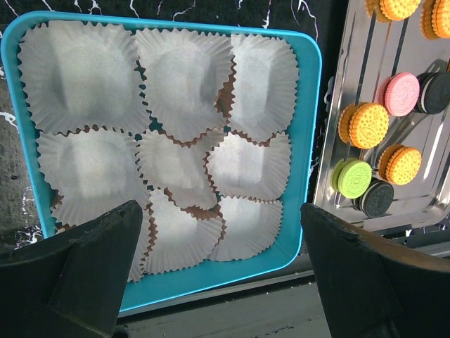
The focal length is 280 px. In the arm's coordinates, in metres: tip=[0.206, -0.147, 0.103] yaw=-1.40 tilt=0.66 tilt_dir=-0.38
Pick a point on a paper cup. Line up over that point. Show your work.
Paper cup: pixel (80, 79)
Where the gripper would land: (189, 171)
Error right in the image ≈ -0.068 m
Error up in the image ≈ 0.065 m
Image right, in the arm's axes = (cos(yaw), sin(yaw)) = (cos(-1.40), sin(-1.40)) = (0.170, -0.985)
Image up, in the arm's axes = (-sin(yaw), cos(yaw)) = (0.985, 0.170)
Move = error right · image right + error up · image up = -0.068 · (0.170, -0.985) + 0.065 · (0.985, 0.170) = (0.052, 0.078) m
Goal = tip + move = (0.206, -0.147) + (0.052, 0.078) = (0.258, -0.069) m
Length of the move = √(0.052² + 0.078²) = 0.094 m
Lined up already (within 0.02 m)? 0.094 ≥ 0.02, so no
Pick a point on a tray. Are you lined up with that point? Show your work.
Tray: pixel (155, 288)
Where the gripper would land: (189, 171)
Error right in the image ≈ -0.034 m
Error up in the image ≈ -0.086 m
Image right, in the arm's axes = (cos(yaw), sin(yaw)) = (cos(-1.40), sin(-1.40)) = (0.170, -0.985)
Image up, in the arm's axes = (-sin(yaw), cos(yaw)) = (0.985, 0.170)
Move = error right · image right + error up · image up = -0.034 · (0.170, -0.985) + (-0.086) · (0.985, 0.170) = (-0.090, 0.019) m
Goal = tip + move = (0.206, -0.147) + (-0.090, 0.019) = (0.116, -0.128) m
Length of the move = √((-0.090)² + 0.019²) = 0.092 m
Lined up (within 0.02 m)? 0.092 ≥ 0.02, so no
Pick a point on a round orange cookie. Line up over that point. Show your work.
Round orange cookie: pixel (369, 123)
Where the gripper would land: (189, 171)
Error right in the image ≈ 0.194 m
Error up in the image ≈ 0.025 m
Image right, in the arm's axes = (cos(yaw), sin(yaw)) = (cos(-1.40), sin(-1.40)) = (0.170, -0.985)
Image up, in the arm's axes = (-sin(yaw), cos(yaw)) = (0.985, 0.170)
Move = error right · image right + error up · image up = 0.194 · (0.170, -0.985) + 0.025 · (0.985, 0.170) = (0.058, -0.187) m
Goal = tip + move = (0.206, -0.147) + (0.058, -0.187) = (0.264, -0.334) m
Length of the move = √(0.058² + (-0.187)²) = 0.196 m
Lined up already (within 0.02 m)? 0.196 ≥ 0.02, so no
